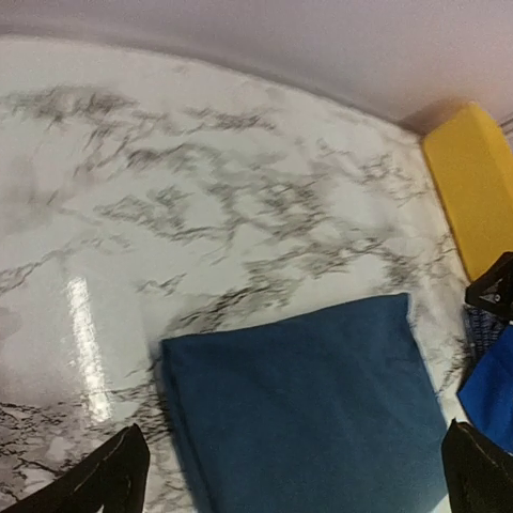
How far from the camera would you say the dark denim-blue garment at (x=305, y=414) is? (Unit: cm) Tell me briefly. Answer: Estimated at 23.6 cm.
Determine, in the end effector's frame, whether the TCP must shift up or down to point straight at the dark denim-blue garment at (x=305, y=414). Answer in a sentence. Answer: Go down.
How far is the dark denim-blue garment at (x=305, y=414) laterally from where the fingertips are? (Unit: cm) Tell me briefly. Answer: Around 0.8 cm right.
